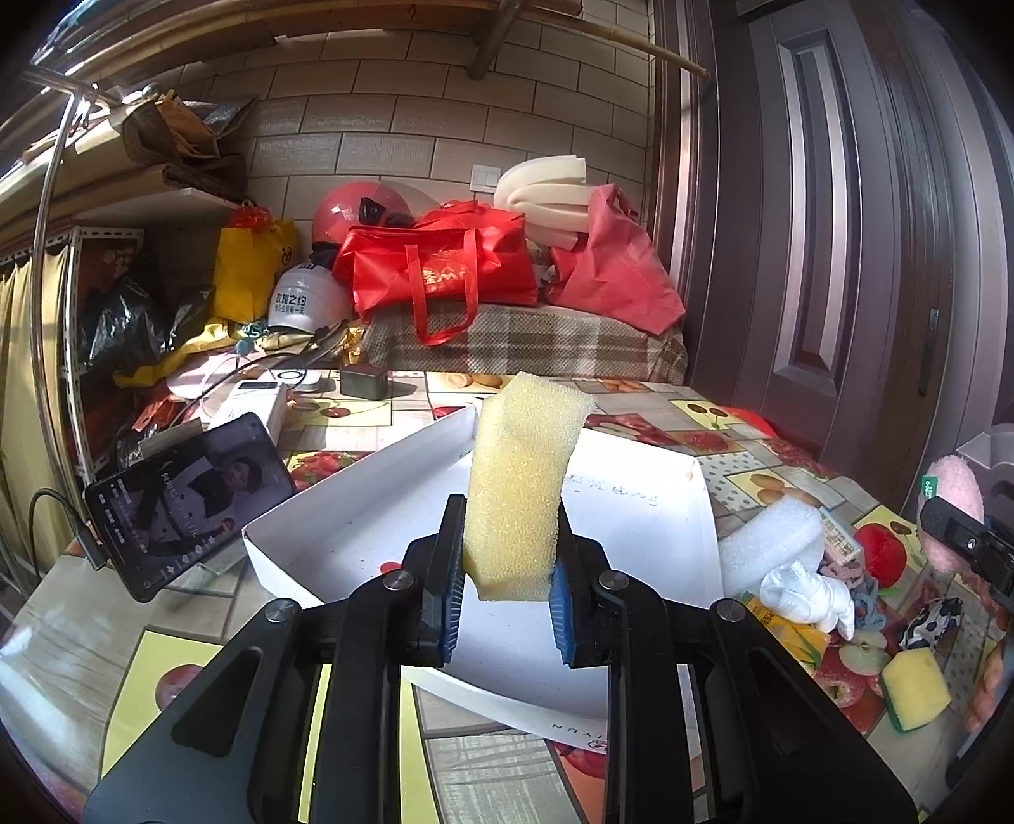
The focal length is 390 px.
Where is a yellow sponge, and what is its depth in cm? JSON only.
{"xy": [520, 482], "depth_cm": 8.9}
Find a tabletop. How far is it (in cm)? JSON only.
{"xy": [748, 468], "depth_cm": 44.6}
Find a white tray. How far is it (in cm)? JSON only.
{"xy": [330, 527], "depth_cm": 24.7}
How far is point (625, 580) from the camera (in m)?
0.078
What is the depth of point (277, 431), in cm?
36.7
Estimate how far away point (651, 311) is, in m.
0.796
